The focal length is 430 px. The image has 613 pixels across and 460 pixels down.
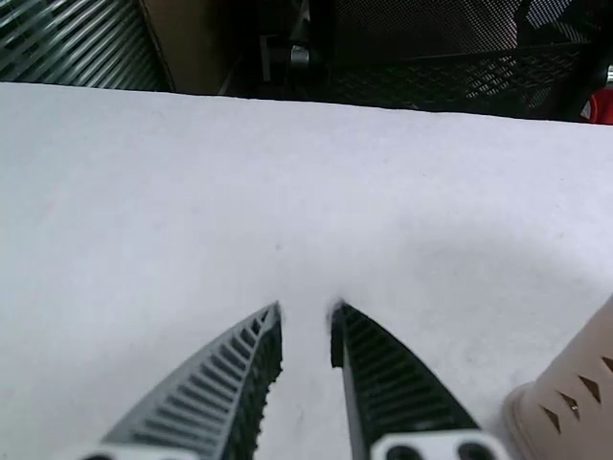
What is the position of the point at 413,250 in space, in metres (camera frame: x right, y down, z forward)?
(0.069, 0.016, 0.259)

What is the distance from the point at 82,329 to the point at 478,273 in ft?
0.721

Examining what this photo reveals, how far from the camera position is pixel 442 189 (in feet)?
0.946

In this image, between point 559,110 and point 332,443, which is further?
point 559,110

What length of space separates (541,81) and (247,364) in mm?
605

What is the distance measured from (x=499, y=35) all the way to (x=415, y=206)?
41.3 cm

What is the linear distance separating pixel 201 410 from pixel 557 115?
66.6cm

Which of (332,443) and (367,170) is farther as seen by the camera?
(367,170)

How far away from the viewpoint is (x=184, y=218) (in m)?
0.277

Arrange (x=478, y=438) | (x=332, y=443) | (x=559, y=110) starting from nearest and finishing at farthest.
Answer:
1. (x=478, y=438)
2. (x=332, y=443)
3. (x=559, y=110)

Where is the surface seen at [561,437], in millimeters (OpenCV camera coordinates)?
(102, 82, 167)

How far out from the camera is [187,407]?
9.3 centimetres

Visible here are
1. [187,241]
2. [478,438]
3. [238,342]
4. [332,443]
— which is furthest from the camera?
[187,241]

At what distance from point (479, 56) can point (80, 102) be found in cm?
45.8

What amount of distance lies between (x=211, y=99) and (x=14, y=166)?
0.149 meters

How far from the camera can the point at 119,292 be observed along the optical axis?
0.246m

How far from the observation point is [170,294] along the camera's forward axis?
24.4 centimetres

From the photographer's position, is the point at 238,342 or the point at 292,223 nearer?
the point at 238,342

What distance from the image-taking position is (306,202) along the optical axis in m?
0.283

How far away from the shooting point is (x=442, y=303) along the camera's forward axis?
0.783 feet

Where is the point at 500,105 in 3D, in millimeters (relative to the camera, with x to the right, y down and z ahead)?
(278, -162, 597)

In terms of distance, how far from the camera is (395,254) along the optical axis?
0.847 feet

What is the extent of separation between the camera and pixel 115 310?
0.784 feet
